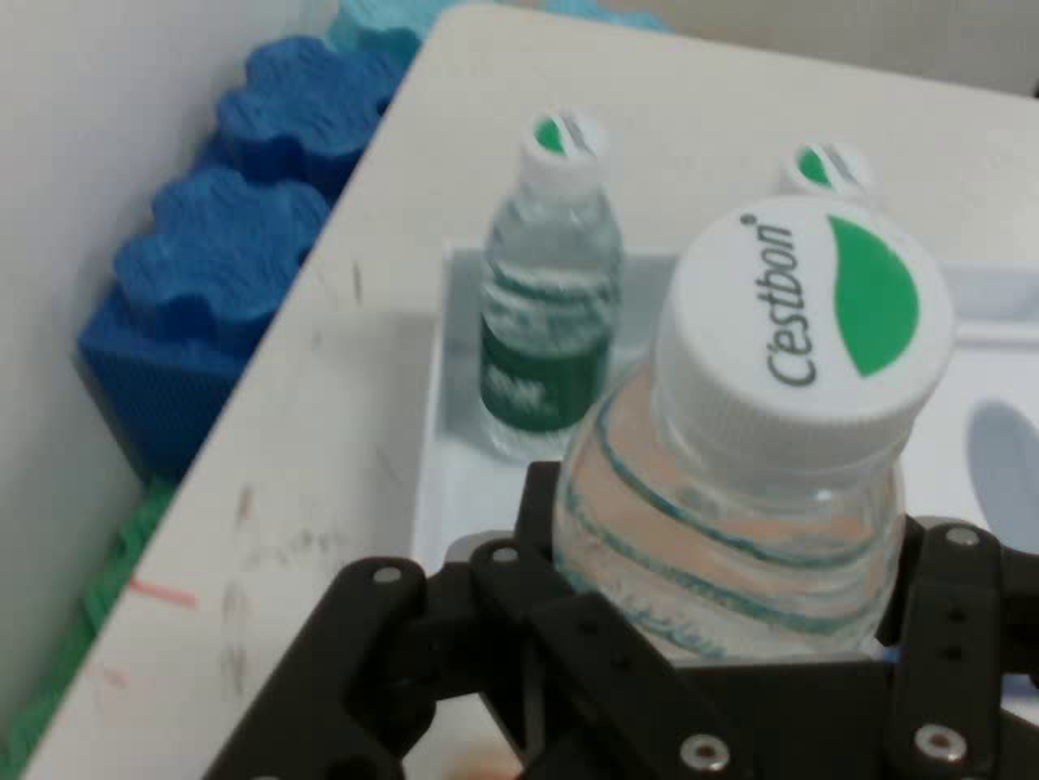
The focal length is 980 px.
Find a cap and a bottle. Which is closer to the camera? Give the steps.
Cap: at (806, 337), depth ≈ 12.0 cm
Bottle: at (549, 299), depth ≈ 38.1 cm
Depths: 12.0 < 38.1
Closer: cap
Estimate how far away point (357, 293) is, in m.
0.552
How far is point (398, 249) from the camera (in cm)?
57.2
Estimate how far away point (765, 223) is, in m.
0.132
